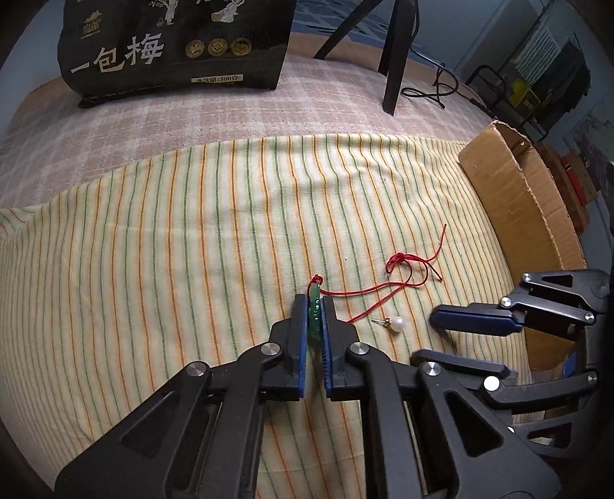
Input: distance camera the spot at (x=284, y=404)
Output: Approx. 3.8 in
Input: Give the depth of the spot at (x=240, y=139) relative to the camera.
Output: Approx. 5.8 in
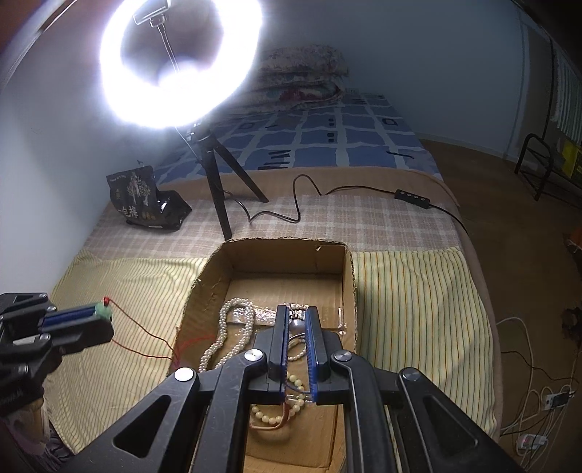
Input: distance camera the spot at (x=211, y=269)
Output: Approx. 10.6 in
Input: Give the depth of the spot at (x=312, y=69) relative to the camera.
Output: Approx. 27.9 in
